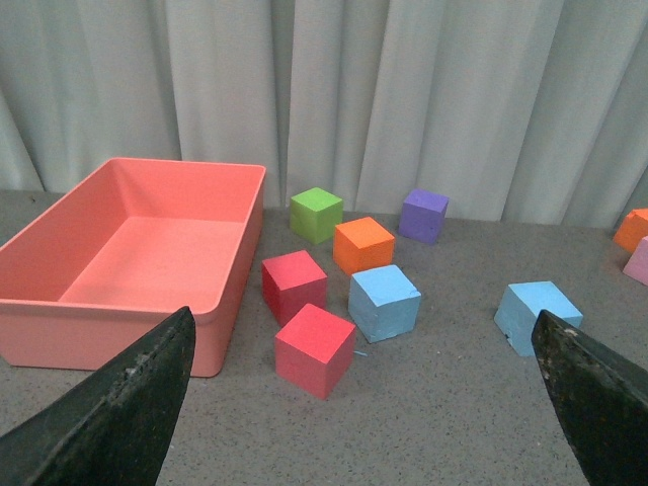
the block at (314,344) up/down from approach axis (gripper frame): Down: 206 millimeters
forward reach from fingertips to the block at (314,344): 210 millimeters
the block at (314,344) horizontal offset from tool tip: Left: 19 millimeters
